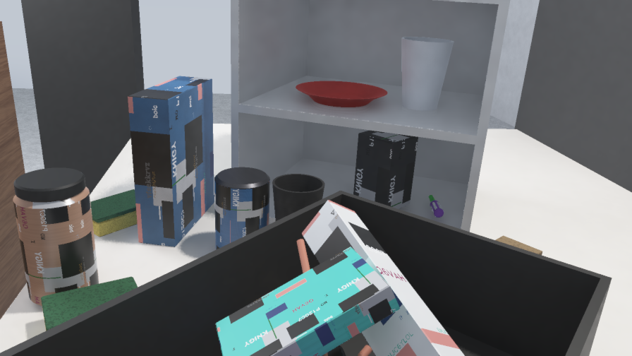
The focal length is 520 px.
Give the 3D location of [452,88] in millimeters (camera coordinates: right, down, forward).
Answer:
(249, -163, 942)

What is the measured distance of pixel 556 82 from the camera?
4.194 ft

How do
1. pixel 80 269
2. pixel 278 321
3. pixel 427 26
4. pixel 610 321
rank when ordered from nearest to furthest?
pixel 278 321 → pixel 80 269 → pixel 610 321 → pixel 427 26

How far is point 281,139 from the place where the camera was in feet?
3.108

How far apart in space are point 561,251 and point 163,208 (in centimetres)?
58.5

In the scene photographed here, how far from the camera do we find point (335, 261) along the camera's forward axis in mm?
414

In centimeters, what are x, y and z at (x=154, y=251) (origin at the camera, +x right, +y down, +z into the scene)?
(-22.3, 10.0, 71.0)

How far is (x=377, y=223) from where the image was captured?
0.603m

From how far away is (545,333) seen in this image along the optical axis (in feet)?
1.681

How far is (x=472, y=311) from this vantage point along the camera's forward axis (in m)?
0.556

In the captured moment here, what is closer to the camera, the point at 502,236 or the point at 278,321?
the point at 278,321

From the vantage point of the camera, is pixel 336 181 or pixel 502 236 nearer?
pixel 502 236

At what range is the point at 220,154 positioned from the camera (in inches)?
43.93

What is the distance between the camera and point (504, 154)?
1229 mm

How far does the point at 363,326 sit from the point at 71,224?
0.356 metres

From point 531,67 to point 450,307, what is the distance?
3.368 ft

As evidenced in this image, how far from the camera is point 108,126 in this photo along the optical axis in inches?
83.95

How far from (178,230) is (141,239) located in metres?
0.053

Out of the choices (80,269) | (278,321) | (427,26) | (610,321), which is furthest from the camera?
(427,26)

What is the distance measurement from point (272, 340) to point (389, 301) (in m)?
0.085

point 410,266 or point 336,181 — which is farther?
point 336,181

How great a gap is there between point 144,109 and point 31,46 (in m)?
1.645

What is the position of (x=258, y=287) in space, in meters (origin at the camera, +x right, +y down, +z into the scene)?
(-0.059, 0.113, 0.534)
